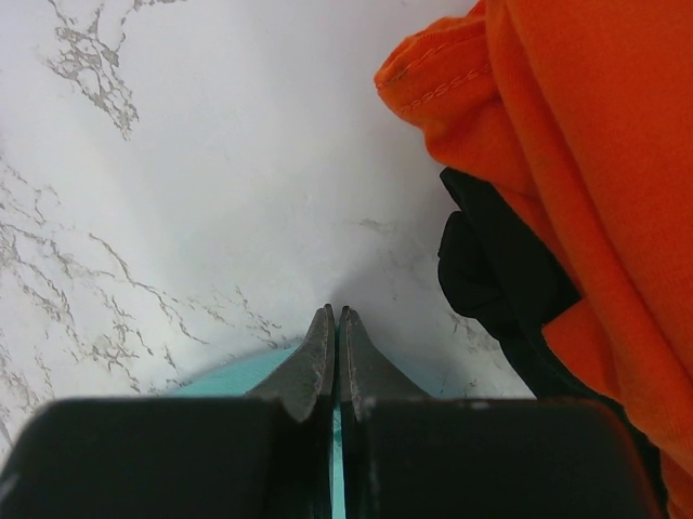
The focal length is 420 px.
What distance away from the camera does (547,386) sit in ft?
0.393

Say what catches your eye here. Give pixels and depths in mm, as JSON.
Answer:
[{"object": "black t-shirt", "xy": [487, 270], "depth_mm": 110}]

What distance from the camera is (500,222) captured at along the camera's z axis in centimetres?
9.5

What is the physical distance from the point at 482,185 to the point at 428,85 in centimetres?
2.5

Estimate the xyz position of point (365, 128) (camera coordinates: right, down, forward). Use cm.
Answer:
(0.7, -4.4, 14.1)

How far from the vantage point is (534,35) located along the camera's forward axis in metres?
0.069

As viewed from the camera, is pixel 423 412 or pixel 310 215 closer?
pixel 423 412

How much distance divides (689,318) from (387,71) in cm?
7.5

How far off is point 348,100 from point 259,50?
0.037 meters

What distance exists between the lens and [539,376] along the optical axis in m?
0.120

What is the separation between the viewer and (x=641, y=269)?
0.066 m

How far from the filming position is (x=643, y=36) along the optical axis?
64 mm

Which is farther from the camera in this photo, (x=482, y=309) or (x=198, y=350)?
(x=198, y=350)

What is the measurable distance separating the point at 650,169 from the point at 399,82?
53mm

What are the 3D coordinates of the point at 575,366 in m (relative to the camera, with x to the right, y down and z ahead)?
(0.048, 0.022, 0.087)

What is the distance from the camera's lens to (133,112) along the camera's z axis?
0.540 feet

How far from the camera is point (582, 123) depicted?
0.220 feet

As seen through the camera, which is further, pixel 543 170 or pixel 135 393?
pixel 135 393
